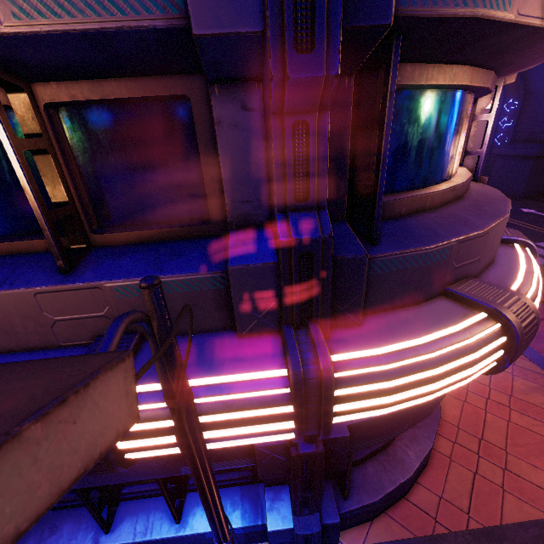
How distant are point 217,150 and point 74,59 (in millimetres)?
1119

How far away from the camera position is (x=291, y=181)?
198 cm

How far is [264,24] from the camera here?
5.14ft

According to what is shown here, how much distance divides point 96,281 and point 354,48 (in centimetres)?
269

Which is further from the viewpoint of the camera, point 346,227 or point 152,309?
point 346,227

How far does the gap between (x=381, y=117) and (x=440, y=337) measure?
1.95 m

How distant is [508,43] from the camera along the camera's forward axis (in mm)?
2340

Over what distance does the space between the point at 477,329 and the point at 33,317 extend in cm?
407

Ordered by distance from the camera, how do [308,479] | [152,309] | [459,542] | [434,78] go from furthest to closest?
[459,542], [308,479], [434,78], [152,309]

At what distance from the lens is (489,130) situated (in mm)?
4625

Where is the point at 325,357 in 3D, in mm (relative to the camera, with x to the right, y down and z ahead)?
(403, 638, 2031)

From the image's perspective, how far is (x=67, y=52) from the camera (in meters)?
1.83

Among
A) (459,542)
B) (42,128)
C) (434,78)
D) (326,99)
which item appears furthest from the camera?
(459,542)

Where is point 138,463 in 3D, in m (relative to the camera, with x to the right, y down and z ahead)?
(-1.72, 2.48, 3.52)

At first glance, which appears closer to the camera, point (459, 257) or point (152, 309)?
point (152, 309)

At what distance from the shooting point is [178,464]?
3.60 meters

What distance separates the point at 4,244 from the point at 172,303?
5.93 ft

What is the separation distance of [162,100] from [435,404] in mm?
5328

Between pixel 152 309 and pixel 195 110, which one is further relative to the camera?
pixel 195 110

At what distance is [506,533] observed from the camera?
470cm

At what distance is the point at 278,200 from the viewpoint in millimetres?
2045

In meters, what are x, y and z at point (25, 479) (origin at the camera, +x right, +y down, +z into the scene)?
(-0.40, 0.34, 0.45)

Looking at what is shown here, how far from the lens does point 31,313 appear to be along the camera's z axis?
2443 millimetres
